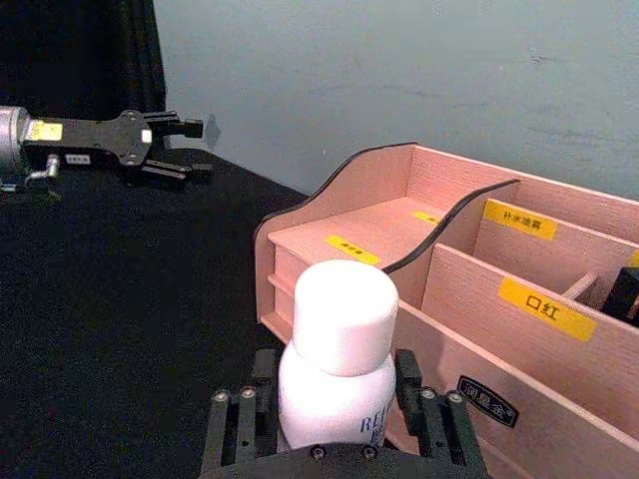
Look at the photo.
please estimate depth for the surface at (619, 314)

Around 204 millimetres

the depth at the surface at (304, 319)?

Around 123 millimetres

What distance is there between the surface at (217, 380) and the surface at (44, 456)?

Around 104 millimetres

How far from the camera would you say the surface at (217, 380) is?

Around 279 millimetres

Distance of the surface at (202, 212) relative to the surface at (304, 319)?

Around 464 millimetres

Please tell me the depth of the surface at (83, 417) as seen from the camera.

Around 247 millimetres

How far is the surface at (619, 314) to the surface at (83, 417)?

Around 319 millimetres

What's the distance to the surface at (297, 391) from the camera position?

Around 129 millimetres

